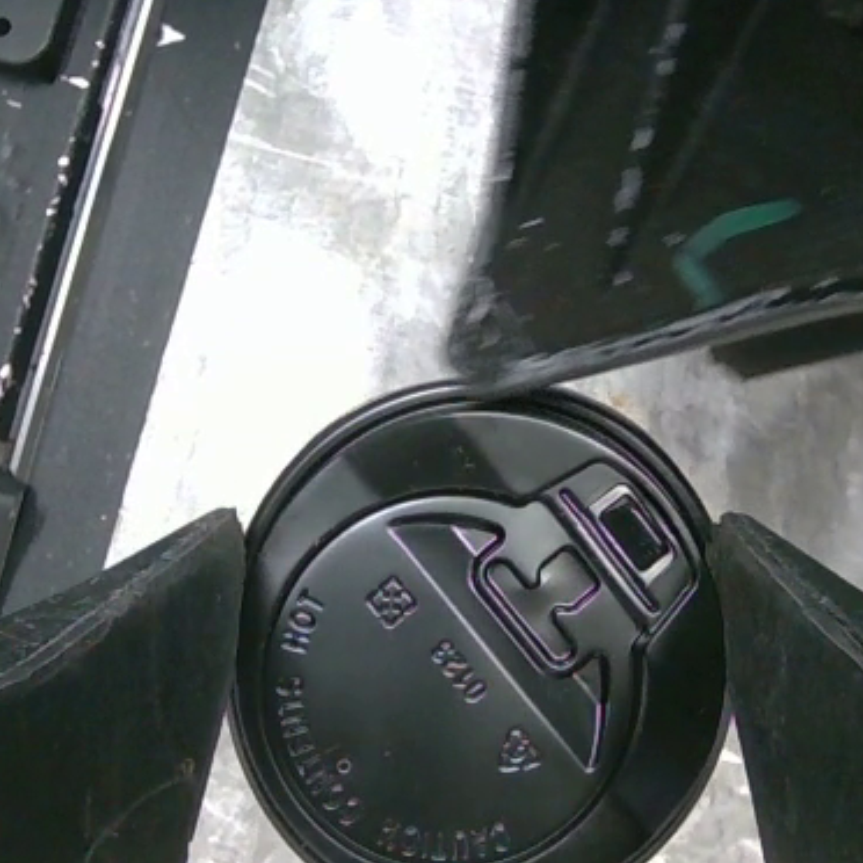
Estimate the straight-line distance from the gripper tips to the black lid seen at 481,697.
~1 inch

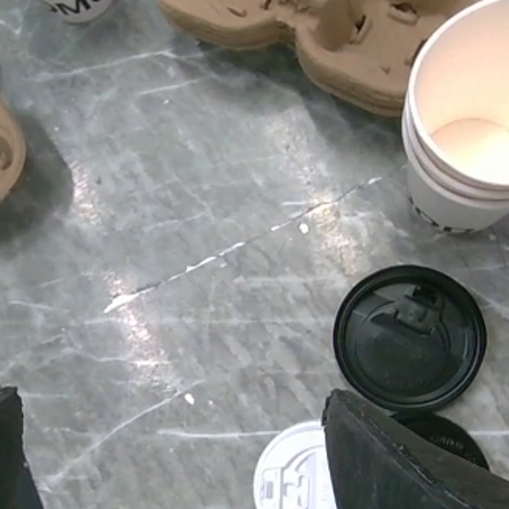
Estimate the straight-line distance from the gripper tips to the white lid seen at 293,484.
~10 inches

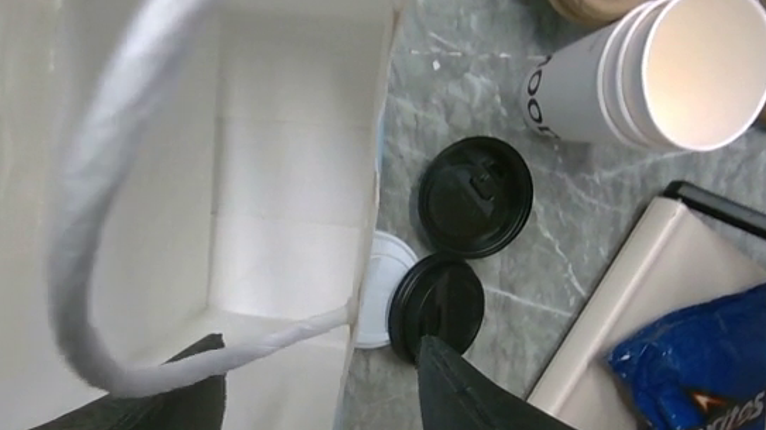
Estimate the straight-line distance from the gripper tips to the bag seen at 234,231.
~10 inches

